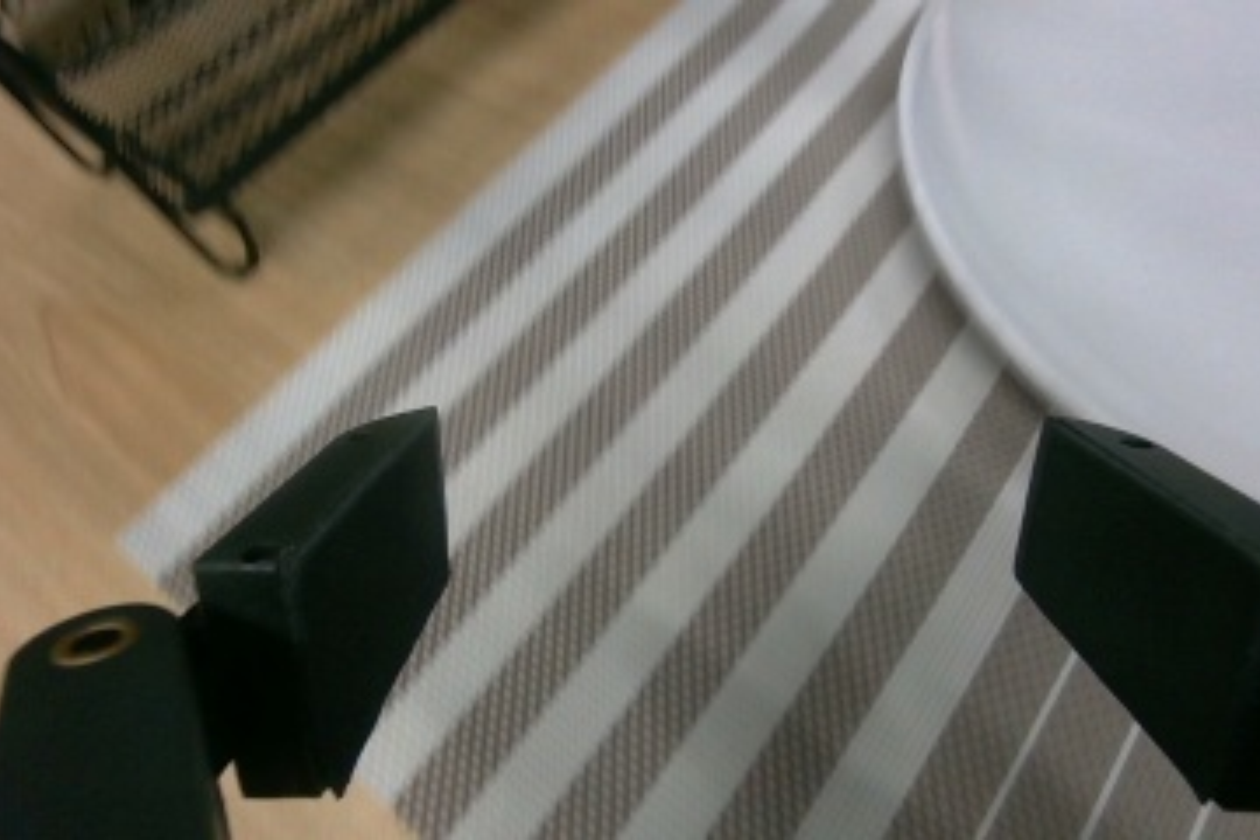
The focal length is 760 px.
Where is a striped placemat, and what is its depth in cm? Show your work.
Position in the image: (743, 656)
Edges: (362, 772), (1034, 403)
Apparent size = √((1034 − 362)² + (772 − 403)²) = 767 px
Real size ≈ 14.5 cm
Distance from the camera = focal length × real size ÷ apparent size = 760 × 14.5 ÷ 767 = 14.4 cm
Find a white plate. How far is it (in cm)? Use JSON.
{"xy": [1149, 141], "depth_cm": 17.5}
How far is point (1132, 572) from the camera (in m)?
0.077
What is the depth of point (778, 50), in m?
0.206
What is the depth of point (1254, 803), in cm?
6.7
